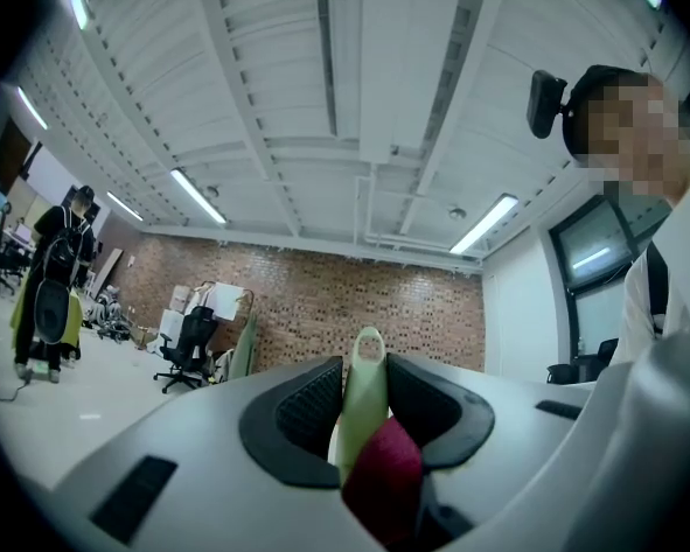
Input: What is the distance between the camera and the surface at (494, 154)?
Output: 1.17 m
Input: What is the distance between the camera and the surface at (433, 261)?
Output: 2.78 m
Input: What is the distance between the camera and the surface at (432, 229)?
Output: 2.51 m
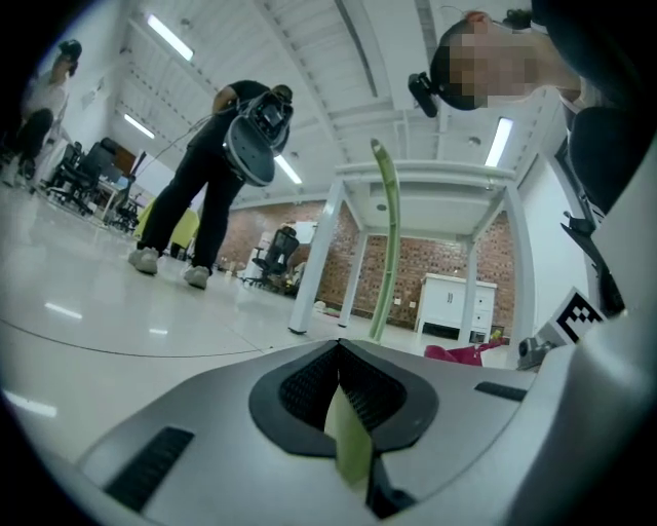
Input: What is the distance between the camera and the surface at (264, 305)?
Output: 0.93 m
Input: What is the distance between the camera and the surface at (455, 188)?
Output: 0.50 m
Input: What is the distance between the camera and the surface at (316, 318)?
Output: 1.01 m
